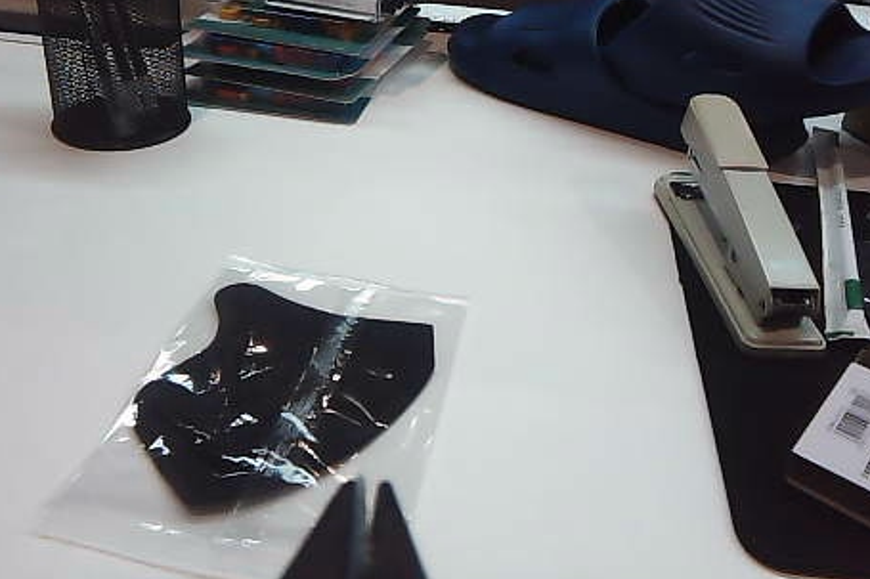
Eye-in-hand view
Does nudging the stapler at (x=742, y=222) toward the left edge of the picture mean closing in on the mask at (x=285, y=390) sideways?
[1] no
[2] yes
2
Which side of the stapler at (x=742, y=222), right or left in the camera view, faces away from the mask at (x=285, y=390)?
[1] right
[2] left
1
